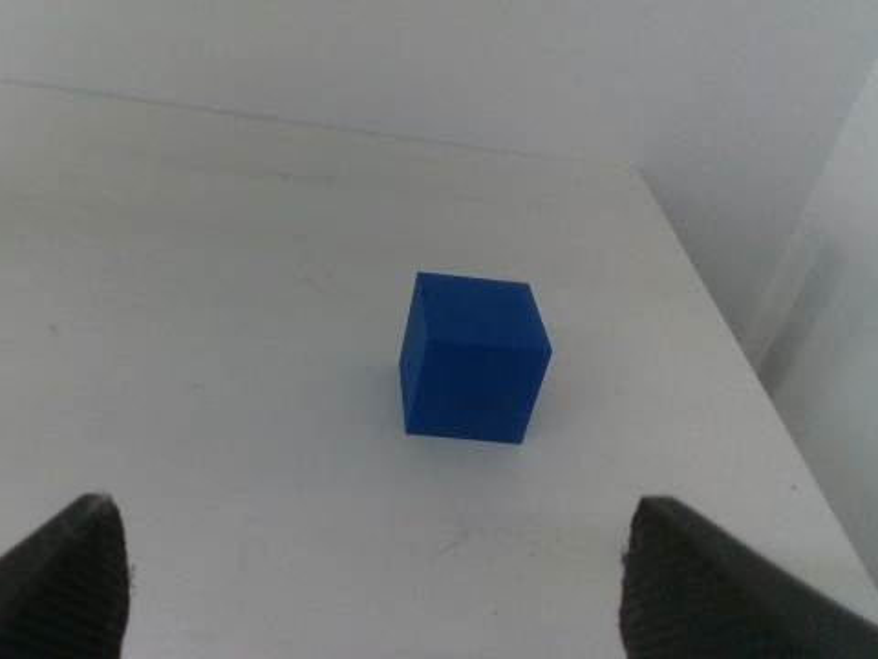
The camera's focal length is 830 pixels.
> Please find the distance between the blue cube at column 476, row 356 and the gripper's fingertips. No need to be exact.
9 inches.
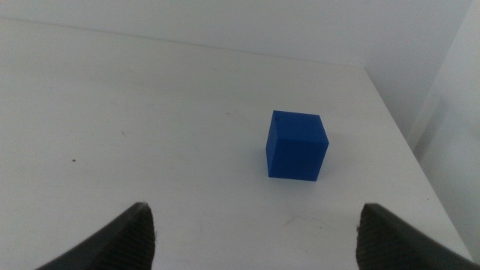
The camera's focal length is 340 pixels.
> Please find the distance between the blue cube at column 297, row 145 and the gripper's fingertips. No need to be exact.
9 inches.
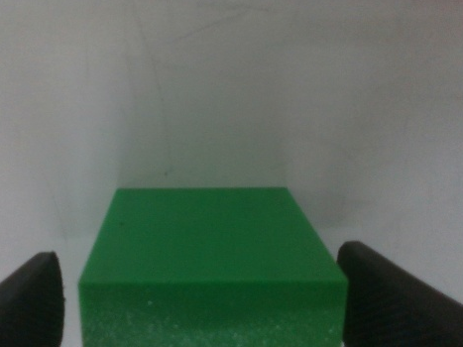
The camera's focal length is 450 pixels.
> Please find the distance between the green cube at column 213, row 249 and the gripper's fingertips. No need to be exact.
1 inch.
